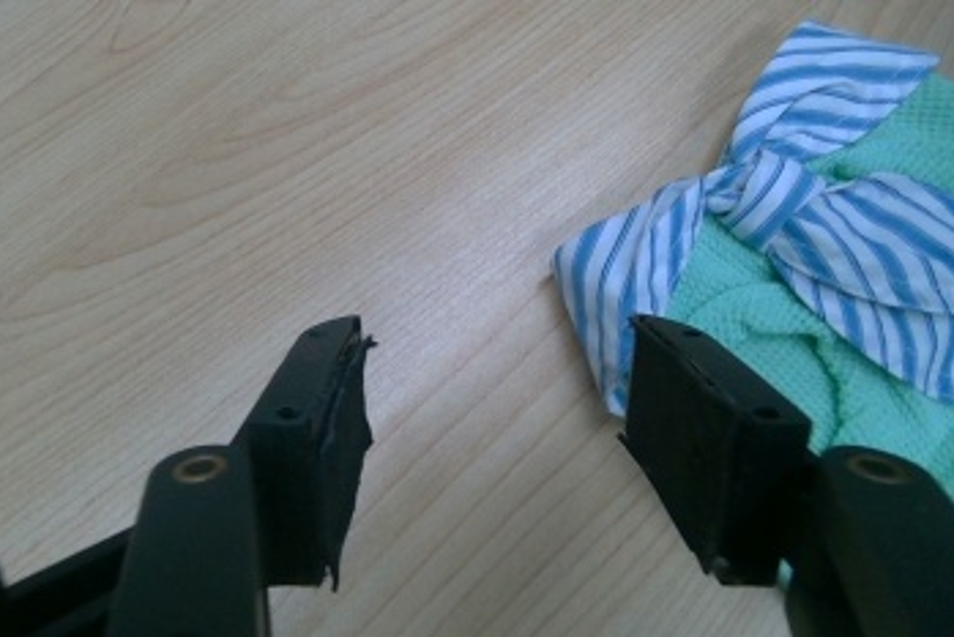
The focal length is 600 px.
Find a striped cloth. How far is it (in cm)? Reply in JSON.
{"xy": [887, 252], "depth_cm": 16.1}
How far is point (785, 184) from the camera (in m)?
0.165
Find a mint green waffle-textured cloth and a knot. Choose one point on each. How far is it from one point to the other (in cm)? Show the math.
Mint green waffle-textured cloth: pixel (944, 140), depth ≈ 17.6 cm
Knot: pixel (758, 190), depth ≈ 16.5 cm
Gap in the image plane ≈ 6.4 cm
Depth gap = 17.6 − 16.5 = 1.1 cm
Distance = √(gap in the image plane² + depth gap²) = √(6.4² + 1.1²) = 6.5 cm
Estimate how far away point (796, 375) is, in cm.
17.0
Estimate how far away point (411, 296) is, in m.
0.175
